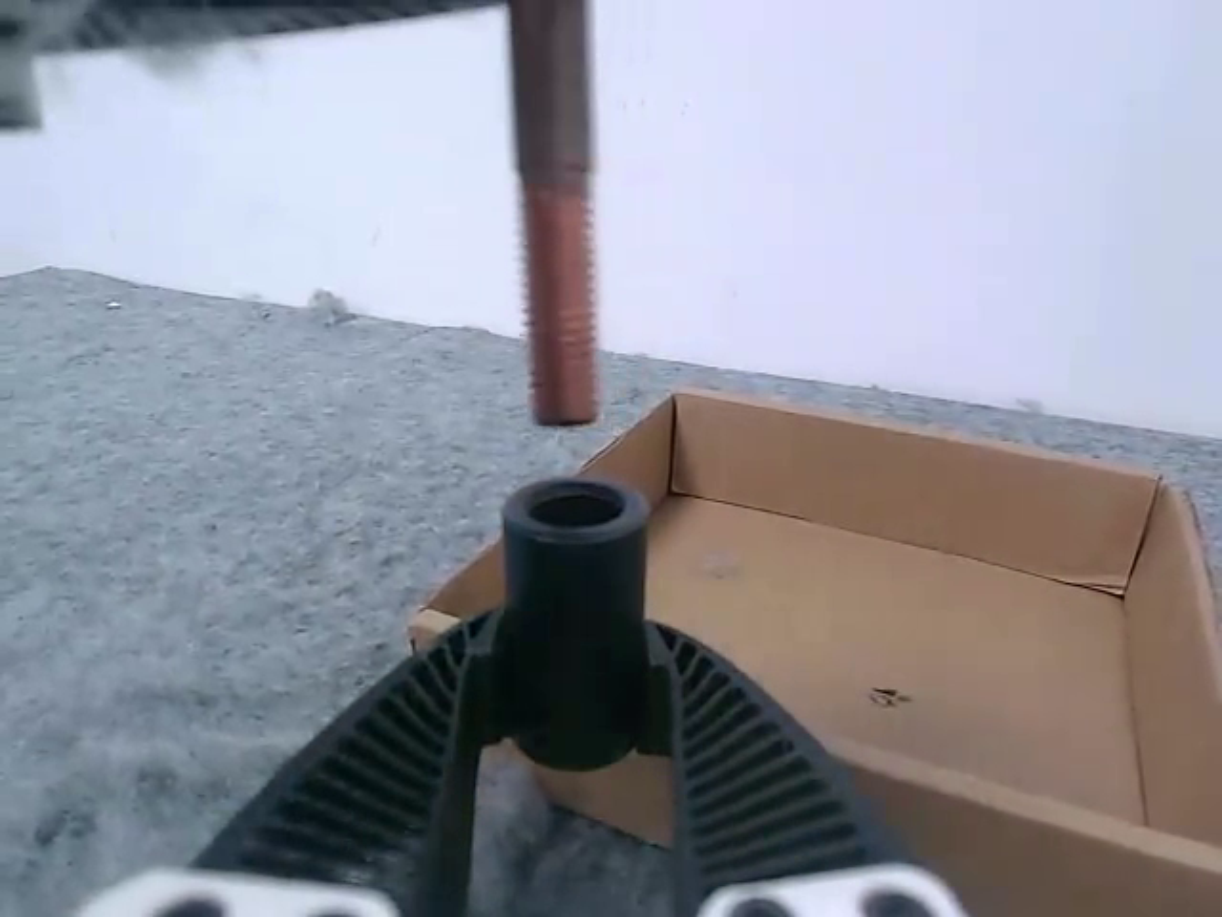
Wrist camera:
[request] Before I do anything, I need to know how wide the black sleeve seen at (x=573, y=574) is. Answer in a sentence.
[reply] The width across the black sleeve seen at (x=573, y=574) works out to 20 mm.
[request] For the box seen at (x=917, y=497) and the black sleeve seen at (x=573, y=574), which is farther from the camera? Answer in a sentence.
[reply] Between the black sleeve seen at (x=573, y=574) and the box seen at (x=917, y=497), the one that lies farther from the camera is the box.
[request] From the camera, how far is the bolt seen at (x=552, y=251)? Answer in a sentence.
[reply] The picture puts the bolt seen at (x=552, y=251) at a depth of 99 mm.
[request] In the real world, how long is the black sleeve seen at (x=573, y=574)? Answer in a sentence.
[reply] A ruler laid along the black sleeve seen at (x=573, y=574) would read about 42 mm.
